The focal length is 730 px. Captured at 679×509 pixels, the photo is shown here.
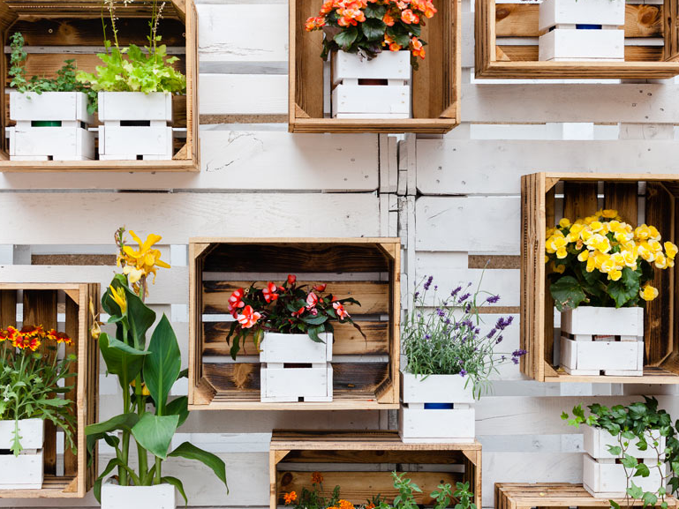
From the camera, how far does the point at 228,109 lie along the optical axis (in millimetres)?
2335

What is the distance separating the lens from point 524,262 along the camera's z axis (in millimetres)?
2261

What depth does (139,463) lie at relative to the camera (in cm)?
214

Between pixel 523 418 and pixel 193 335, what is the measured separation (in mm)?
1081

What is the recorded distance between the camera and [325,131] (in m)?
2.26

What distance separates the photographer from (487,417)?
234 centimetres

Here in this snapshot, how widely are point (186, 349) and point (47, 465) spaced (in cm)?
54

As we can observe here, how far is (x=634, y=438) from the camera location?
2095mm

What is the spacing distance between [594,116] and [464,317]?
77 centimetres

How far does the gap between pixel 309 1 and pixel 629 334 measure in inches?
55.6

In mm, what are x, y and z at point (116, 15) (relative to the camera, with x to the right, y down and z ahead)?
(-689, -738, 2275)

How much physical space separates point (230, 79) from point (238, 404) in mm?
1011

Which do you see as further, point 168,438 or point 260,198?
point 260,198

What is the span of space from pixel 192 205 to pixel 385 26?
810 millimetres

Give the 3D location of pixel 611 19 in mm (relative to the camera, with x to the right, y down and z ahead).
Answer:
(799, -690, 2131)

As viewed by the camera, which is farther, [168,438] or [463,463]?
[463,463]

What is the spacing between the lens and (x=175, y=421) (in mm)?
2023

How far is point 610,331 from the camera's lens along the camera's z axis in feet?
6.86

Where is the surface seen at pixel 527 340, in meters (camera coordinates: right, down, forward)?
(0.58, 0.26, 2.23)

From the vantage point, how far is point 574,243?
2.12 metres
